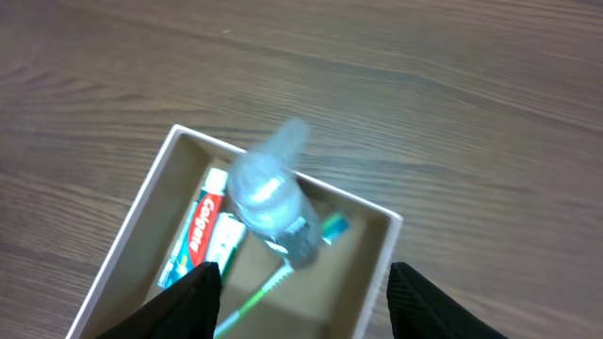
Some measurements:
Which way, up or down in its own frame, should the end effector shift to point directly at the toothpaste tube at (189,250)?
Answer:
down
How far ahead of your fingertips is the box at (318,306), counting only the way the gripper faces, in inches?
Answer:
5.9 in
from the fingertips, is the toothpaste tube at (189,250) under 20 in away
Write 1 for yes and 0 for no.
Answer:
1
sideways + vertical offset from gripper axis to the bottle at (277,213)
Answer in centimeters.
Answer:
left by 1.4 cm and down by 3.4 cm
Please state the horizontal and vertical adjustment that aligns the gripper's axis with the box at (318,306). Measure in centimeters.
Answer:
right by 1.9 cm and down by 18.3 cm
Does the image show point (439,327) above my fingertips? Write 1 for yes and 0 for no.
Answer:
0
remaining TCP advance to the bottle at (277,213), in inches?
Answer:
3.5 in
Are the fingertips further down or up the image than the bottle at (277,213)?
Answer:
down
